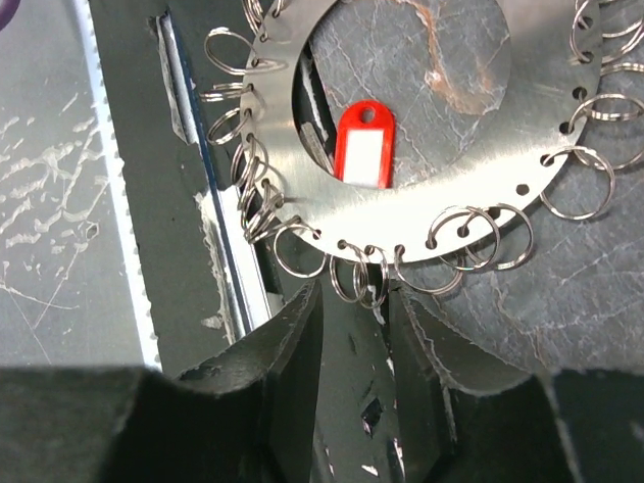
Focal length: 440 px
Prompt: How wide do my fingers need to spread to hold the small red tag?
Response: 2.2 cm

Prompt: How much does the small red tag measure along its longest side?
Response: 3.2 cm

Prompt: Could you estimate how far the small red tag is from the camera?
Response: 16.7 cm

